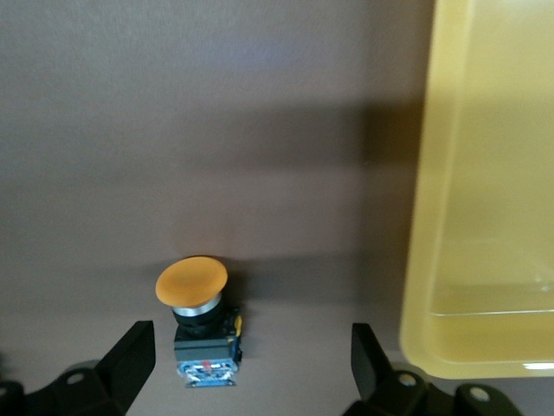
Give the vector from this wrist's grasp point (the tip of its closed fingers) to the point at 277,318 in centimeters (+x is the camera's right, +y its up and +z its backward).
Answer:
(1.0, -0.9, -4.9)

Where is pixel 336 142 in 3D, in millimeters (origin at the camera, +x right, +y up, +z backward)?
(29, 33, -167)

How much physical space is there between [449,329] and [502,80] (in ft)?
0.463

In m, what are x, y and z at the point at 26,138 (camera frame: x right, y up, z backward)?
(-0.127, 0.036, -0.167)

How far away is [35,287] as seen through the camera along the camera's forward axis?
204 millimetres

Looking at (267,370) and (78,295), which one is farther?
(267,370)

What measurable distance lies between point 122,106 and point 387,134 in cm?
13.0

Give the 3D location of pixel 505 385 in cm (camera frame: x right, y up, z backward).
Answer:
(15.9, -12.3, -23.3)

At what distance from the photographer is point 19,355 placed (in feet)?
0.741

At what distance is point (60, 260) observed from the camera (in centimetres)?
19.6

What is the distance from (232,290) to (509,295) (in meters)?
0.170

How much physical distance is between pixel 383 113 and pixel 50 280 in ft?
0.700

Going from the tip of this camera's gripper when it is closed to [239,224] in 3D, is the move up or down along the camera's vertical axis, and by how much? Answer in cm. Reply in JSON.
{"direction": "up", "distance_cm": 5.1}

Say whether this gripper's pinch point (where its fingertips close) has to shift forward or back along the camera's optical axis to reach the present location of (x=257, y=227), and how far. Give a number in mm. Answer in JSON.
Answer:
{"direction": "forward", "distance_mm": 23}

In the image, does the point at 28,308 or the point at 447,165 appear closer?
the point at 447,165

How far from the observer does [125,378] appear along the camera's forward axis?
119 mm

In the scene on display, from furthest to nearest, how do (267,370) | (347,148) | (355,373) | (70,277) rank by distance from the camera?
1. (267,370)
2. (70,277)
3. (347,148)
4. (355,373)

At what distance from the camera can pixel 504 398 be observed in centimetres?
9.5

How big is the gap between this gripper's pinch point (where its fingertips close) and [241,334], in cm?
6.0

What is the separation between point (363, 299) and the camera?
0.673ft

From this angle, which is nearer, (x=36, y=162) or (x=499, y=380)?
(x=36, y=162)

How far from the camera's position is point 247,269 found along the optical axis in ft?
0.651

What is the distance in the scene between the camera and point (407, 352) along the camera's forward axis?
0.609 ft

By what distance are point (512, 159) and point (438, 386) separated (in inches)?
6.41

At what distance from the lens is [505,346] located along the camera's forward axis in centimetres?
19.4

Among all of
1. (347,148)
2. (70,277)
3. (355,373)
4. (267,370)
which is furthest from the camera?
(267,370)

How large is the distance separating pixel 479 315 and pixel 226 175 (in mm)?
177
